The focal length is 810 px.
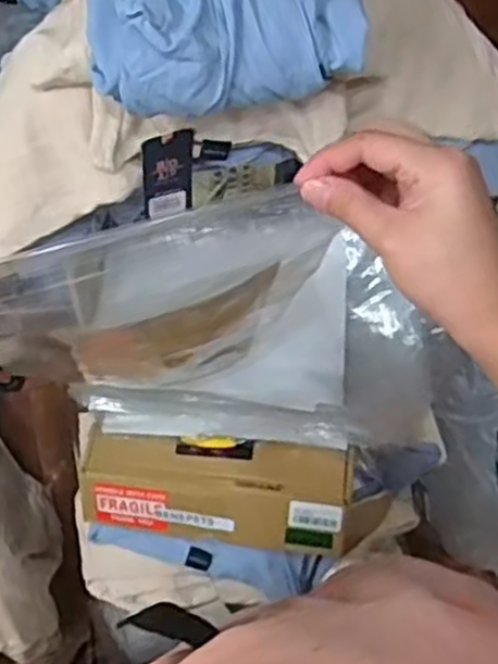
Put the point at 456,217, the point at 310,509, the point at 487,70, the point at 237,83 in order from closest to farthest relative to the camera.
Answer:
the point at 456,217
the point at 237,83
the point at 487,70
the point at 310,509

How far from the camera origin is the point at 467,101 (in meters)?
0.736

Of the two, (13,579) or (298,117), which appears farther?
(13,579)

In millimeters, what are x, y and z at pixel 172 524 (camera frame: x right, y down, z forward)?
(-80, 199, 849)

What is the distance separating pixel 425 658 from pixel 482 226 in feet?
0.589

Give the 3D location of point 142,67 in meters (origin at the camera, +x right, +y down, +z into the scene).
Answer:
(-0.074, -0.185, 0.553)

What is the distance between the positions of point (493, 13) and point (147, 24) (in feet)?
4.959

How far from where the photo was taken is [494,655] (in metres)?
0.302

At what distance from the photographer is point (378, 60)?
0.674 m

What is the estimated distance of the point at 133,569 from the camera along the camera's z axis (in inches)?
35.06

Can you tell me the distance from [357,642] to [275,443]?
46.6cm

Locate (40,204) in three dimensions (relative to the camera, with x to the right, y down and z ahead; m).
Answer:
(-0.177, -0.108, 0.674)

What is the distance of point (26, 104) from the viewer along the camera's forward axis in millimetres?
648

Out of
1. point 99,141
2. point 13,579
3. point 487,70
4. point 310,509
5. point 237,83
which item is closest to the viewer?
point 237,83

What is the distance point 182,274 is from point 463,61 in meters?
0.358

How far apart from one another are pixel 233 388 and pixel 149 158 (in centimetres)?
25.9

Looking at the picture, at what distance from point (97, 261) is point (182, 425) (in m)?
0.198

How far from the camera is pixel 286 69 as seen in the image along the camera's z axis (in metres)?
0.575

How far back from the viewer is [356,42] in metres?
0.573

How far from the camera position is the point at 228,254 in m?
0.877

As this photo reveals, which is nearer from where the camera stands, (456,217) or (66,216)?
(456,217)

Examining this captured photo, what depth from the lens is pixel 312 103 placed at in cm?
65.2

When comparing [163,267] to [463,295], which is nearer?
[463,295]
